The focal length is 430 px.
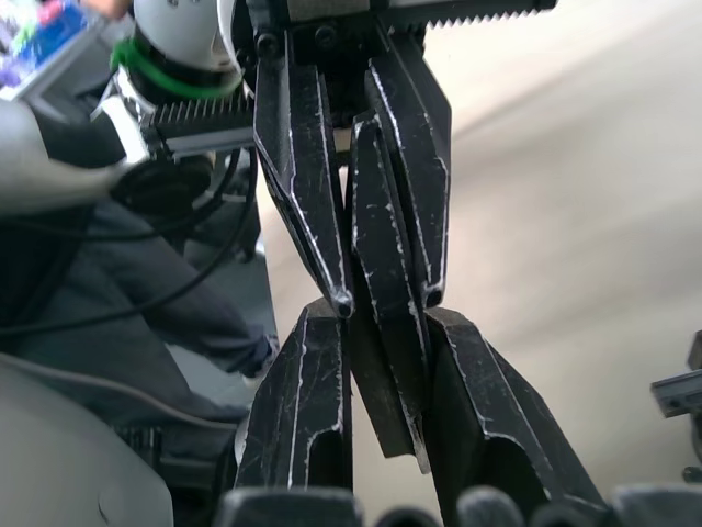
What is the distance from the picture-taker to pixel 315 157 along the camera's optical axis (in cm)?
8.1

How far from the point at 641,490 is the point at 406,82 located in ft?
0.272

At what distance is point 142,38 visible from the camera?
232mm

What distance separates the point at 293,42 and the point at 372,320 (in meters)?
0.068

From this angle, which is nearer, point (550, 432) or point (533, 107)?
point (550, 432)

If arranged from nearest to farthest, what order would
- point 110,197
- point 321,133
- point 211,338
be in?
point 321,133 < point 110,197 < point 211,338

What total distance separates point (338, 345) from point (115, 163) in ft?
0.818

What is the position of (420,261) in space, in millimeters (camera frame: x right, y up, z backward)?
(12, 0, -77)

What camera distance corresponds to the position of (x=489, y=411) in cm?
6.2

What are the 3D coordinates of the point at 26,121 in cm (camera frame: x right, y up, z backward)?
(-18.0, 7.6, -23.3)

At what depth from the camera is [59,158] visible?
9.57 inches

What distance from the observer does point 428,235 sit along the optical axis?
0.076m

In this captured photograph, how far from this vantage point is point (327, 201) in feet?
0.252

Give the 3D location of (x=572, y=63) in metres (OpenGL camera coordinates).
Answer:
(0.162, 0.147, -0.321)

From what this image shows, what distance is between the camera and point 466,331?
7.4cm

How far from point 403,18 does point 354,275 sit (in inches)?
2.64

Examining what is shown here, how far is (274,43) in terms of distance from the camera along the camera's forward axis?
3.92 inches

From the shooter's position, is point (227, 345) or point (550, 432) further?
point (227, 345)

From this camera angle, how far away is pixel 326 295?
74 mm

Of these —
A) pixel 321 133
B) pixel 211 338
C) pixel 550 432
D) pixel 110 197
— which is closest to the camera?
pixel 550 432

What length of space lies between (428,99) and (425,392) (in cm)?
6.1

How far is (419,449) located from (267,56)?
0.300 feet

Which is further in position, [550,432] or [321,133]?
[321,133]
